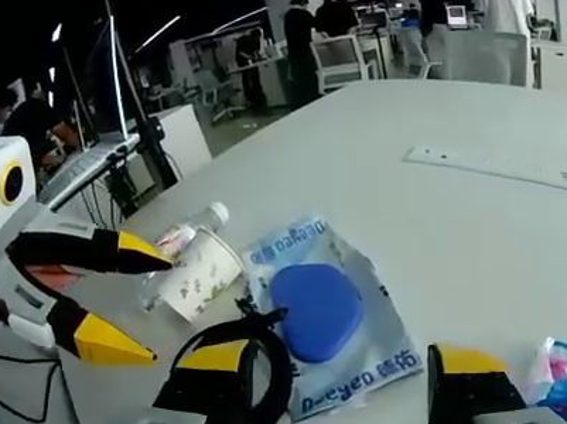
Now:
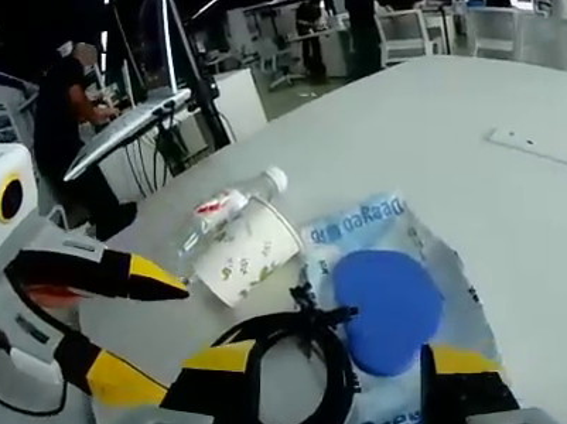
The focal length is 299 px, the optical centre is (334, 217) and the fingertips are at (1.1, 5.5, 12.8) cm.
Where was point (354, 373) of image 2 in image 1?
[293, 362]
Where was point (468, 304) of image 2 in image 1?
[380, 299]
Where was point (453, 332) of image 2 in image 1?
[370, 322]
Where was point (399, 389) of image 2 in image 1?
[329, 371]
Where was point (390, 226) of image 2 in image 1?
[315, 244]
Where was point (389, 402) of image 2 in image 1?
[322, 381]
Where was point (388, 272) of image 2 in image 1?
[314, 280]
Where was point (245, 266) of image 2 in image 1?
[198, 286]
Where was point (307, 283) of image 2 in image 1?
[249, 295]
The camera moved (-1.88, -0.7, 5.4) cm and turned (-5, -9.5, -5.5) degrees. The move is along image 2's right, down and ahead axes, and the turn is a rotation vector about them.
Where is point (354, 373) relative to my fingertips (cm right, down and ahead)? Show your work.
In image 1: (293, 362)
Lens distortion: noticeable, but triangulation still works here
Without the rotation = (293, 362) rotated by (5, 9.5, 5.5) degrees = (332, 327)
Shift in y = 327 - 373 = -46 px
Pixels from centre = 327 - 217 = 110 px
Depth = (focal length * move down - pixels from centre * move ahead) / shift = (299 * (-0.7) - 110 * 5.4) / (-46) = (-209.3 - 594) / (-46) = -803.3 / (-46) = 17.5 cm
Right of the camera ~ 1.3 cm
Down from the camera ~ 10.2 cm
From the fingertips = (right, down, depth) - fingertips = (1.3, 10.2, 17.5) - (1.1, 5.5, 12.8) = (0.2, 4.7, 4.7) cm
Is that point where the fingertips would close? no
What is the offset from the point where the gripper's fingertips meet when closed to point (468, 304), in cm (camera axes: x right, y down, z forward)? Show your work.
In image 1: (380, 299)
Lens distortion: too large to triangulate
Estimated depth ~ 18.4 cm
Right of the camera ~ 9.2 cm
Down from the camera ~ 6.0 cm
From the fingertips = (right, down, depth) - fingertips = (9.2, 6.0, 18.4) - (1.1, 5.5, 12.8) = (8.1, 0.5, 5.6) cm
Is that point where the fingertips would close? no
